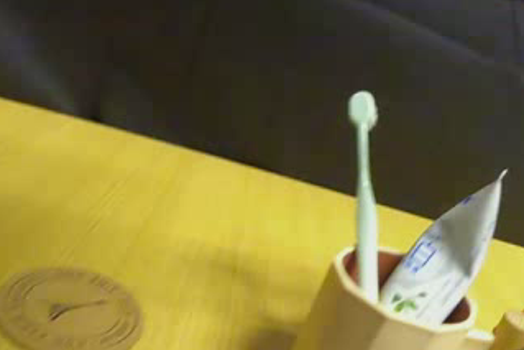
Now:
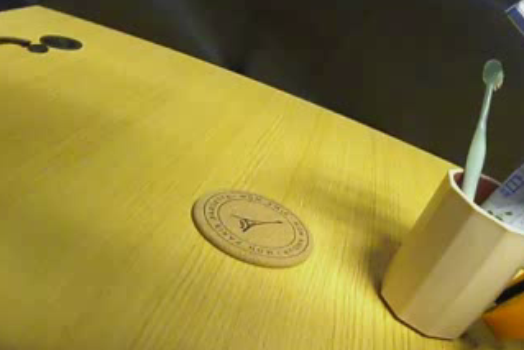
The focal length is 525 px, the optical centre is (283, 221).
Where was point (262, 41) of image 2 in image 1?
[110, 82]
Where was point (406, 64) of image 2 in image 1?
[271, 89]
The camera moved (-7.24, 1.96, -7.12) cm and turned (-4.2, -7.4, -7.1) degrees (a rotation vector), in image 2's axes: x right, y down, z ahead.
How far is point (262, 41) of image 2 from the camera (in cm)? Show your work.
Match in image 1: (110, 82)
Lens distortion: too large to triangulate
Depth ≈ 63.8 cm
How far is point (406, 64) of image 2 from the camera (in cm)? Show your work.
Match in image 1: (271, 89)
Lens distortion: too large to triangulate
Depth ≈ 61.7 cm
